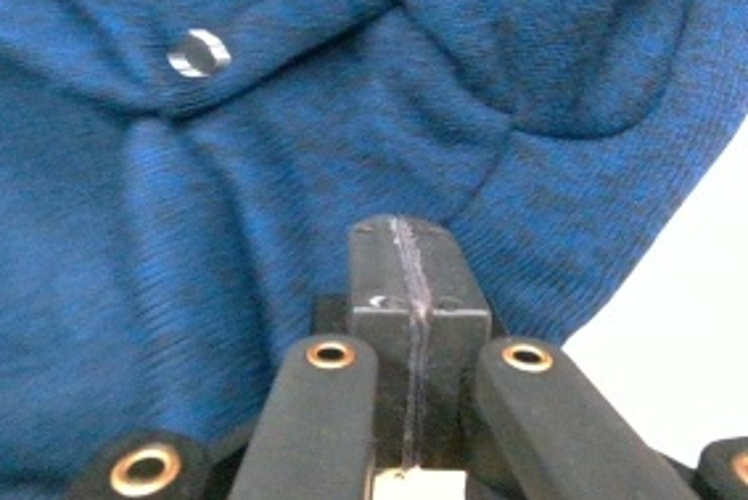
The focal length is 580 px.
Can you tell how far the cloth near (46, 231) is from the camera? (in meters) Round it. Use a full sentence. The distance between the lens and the cloth near (46, 231) is 0.17 meters.
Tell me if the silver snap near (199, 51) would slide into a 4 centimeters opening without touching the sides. Yep
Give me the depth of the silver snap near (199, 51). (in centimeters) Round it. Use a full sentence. From the lens, the silver snap near (199, 51) is about 17 centimeters away.
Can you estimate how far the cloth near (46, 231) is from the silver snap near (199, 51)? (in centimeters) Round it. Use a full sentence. The estimated distance from the cloth near (46, 231) to the silver snap near (199, 51) is 7 centimeters.
